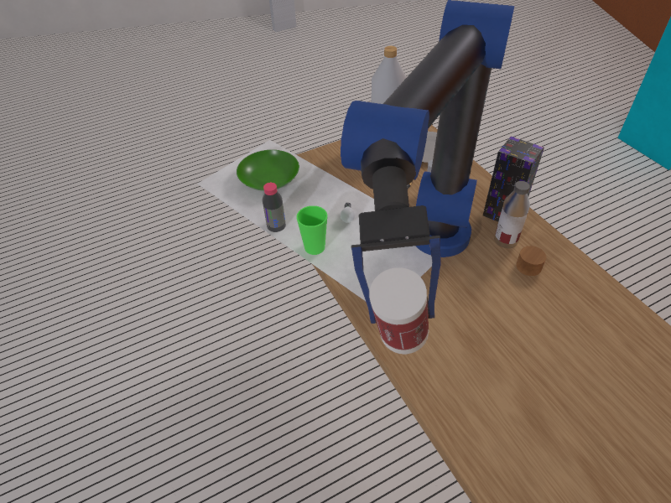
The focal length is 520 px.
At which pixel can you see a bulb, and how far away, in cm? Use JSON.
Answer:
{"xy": [347, 213], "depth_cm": 125.3}

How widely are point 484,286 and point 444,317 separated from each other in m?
0.13

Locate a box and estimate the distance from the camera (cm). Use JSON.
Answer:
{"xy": [511, 171], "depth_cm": 115.0}

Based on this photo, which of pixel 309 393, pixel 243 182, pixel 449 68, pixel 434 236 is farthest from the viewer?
pixel 309 393

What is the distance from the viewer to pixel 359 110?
0.78m

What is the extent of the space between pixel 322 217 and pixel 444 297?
0.33 metres

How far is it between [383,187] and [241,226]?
1.77m

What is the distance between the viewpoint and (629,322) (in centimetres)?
105.5

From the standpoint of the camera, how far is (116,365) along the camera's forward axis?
194.9cm

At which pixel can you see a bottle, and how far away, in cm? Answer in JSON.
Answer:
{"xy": [273, 208], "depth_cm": 120.8}

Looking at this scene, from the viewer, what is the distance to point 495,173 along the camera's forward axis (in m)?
1.18

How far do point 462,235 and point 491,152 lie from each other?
1.73 meters

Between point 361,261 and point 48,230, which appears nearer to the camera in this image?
point 361,261

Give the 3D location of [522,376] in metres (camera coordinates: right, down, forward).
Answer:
(0.356, 0.238, 0.980)

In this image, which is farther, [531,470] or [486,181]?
[486,181]

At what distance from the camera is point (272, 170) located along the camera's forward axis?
142.3cm

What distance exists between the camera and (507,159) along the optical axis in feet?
3.73

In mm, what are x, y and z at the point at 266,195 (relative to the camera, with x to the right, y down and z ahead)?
(-160, -129, 1195)

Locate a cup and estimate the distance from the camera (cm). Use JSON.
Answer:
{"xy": [314, 233], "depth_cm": 114.7}

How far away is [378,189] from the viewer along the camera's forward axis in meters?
0.74

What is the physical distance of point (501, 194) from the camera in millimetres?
1206
